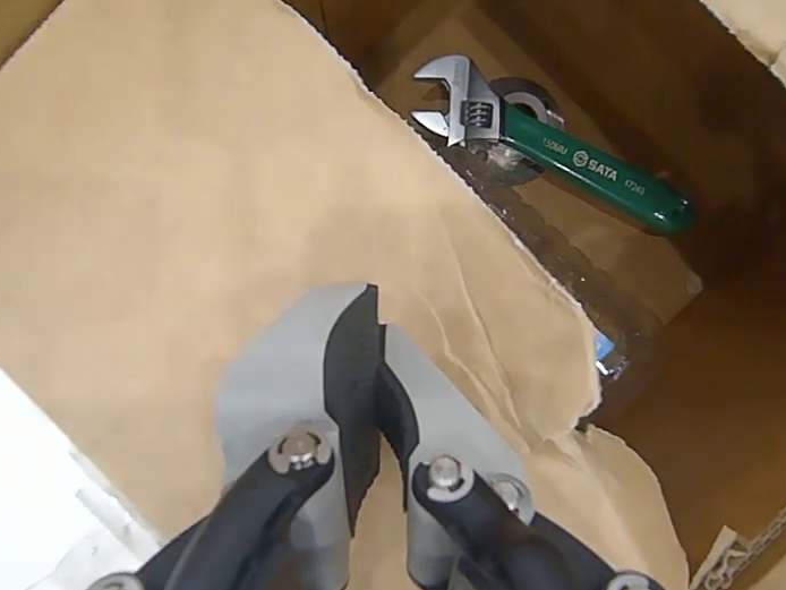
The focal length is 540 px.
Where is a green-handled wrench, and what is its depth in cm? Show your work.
Pixel: (477, 116)
Edges: (415, 73), (669, 233)
Span in pixels = √((669 − 415)² + (233 − 73)²) = 300 px
Actual span ≈ 15.9 cm
Distance = focal length × actual span ÷ span in pixels = 540 × 15.9 ÷ 300 = 28.6 cm
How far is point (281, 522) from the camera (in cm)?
8.3
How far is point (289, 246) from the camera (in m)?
0.132
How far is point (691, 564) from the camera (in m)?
0.159
